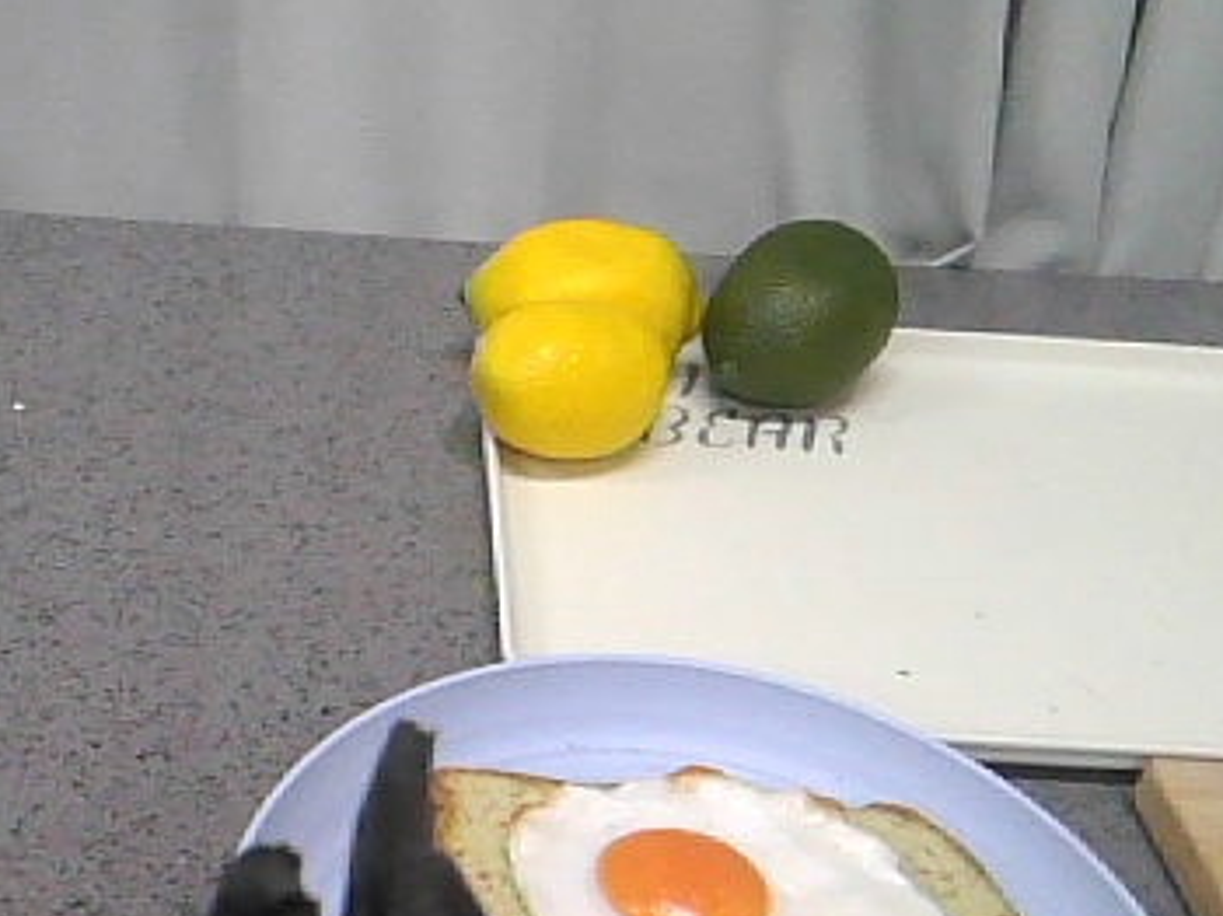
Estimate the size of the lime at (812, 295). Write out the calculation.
Actual span ≈ 7.3 cm
Opposite edges: (744, 399), (855, 233)
Apparent span = sqrt((855 - 744)^2 + (399 - 233)^2) = 200 px
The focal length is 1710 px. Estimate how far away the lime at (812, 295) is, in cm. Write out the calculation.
Depth = focal length * actual span / apparent span = 1710 * 7.3 / 200 = 62.4 cm
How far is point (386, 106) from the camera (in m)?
0.760
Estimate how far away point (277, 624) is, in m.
0.540
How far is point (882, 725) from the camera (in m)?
0.468
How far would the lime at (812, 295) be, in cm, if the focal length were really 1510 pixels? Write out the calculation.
Depth = focal length * actual span / apparent span = 1510 * 7.3 / 200 = 55.1 cm
